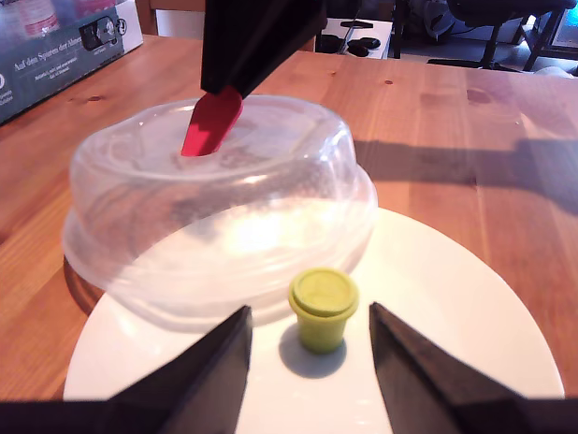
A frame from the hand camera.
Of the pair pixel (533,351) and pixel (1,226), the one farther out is pixel (1,226).
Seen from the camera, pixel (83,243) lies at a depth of 0.24 meters.
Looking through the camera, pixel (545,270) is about 0.25 meters away.
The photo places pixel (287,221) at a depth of 0.24 meters.
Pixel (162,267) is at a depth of 0.22 meters.
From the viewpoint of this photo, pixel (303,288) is 0.18 meters away.
